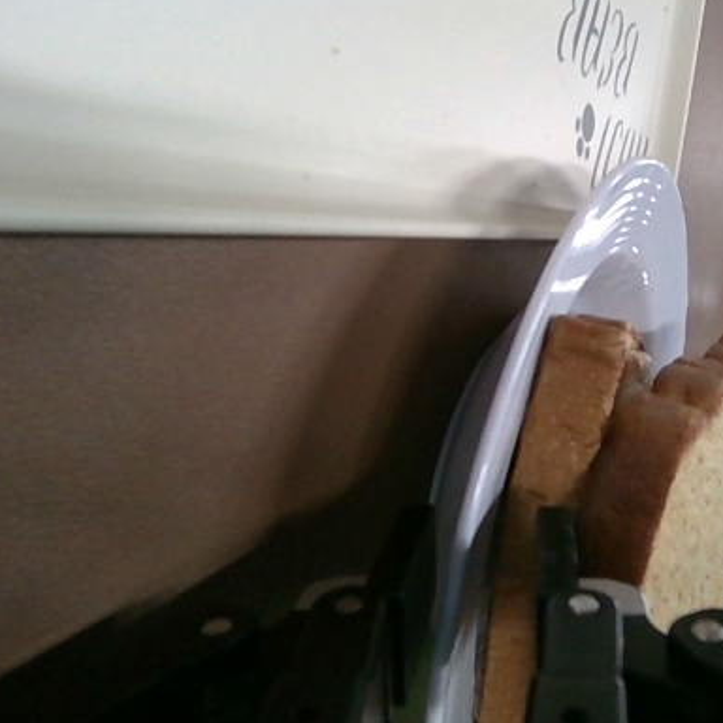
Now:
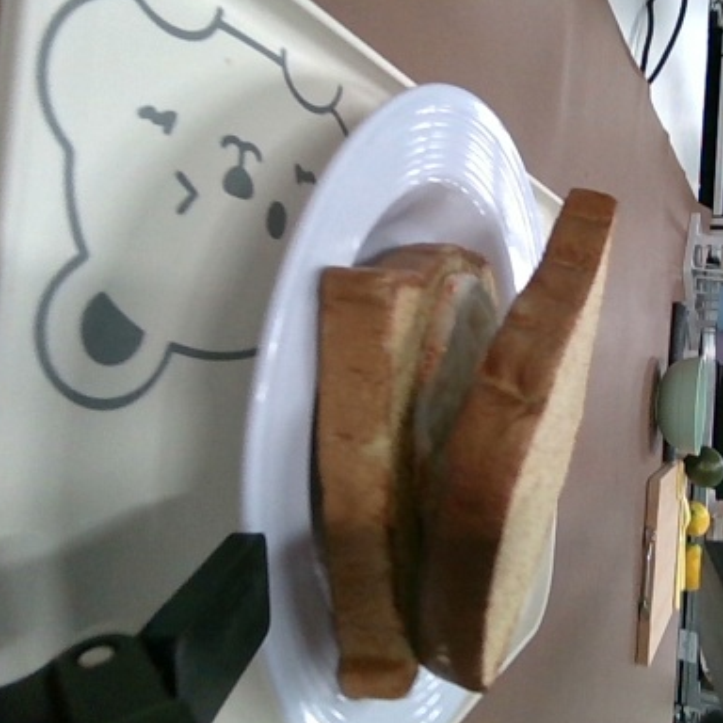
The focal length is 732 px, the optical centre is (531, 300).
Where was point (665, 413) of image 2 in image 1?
out of view
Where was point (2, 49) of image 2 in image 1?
out of view
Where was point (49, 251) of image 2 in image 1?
out of view
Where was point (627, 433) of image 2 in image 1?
out of view
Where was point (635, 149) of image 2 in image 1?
out of view
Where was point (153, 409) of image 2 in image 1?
out of view
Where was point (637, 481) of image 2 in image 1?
out of view
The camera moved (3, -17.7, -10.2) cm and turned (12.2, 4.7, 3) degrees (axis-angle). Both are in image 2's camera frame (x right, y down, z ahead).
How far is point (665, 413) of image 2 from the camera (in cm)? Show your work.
Same point in image 1: out of view, so can't triangulate
Estimated depth ~ 95.6 cm
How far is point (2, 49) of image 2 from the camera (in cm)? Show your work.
Same point in image 1: out of view, so can't triangulate
Estimated depth ~ 13.5 cm
